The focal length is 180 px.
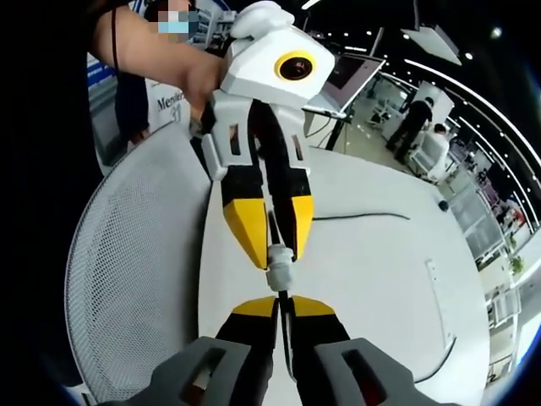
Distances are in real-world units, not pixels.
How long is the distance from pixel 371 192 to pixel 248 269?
1.425 ft

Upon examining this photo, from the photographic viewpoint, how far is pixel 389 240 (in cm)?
39.2

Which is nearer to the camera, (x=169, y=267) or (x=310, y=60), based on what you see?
(x=310, y=60)

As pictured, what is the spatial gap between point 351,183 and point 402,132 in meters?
3.250

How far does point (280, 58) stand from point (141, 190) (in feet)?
0.785

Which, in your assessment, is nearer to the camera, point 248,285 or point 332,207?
point 248,285

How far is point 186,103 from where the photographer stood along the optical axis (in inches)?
22.40

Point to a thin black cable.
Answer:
(285, 315)

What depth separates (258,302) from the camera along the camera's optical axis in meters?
0.090

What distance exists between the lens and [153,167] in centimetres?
22.2

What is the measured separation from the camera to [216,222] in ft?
1.044

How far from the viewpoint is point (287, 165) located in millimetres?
132

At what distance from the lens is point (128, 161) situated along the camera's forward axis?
0.176 meters

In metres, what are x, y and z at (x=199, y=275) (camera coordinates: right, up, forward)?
(-0.122, -0.103, 0.249)

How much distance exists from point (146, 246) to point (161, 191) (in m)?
0.091

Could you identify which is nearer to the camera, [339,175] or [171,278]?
[171,278]

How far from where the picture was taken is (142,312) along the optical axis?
0.154 meters

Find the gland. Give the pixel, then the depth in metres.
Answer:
(279, 271), 0.111 metres

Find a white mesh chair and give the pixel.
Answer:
[136, 255]

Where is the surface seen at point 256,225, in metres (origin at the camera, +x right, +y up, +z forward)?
(-0.013, -0.010, 0.108)
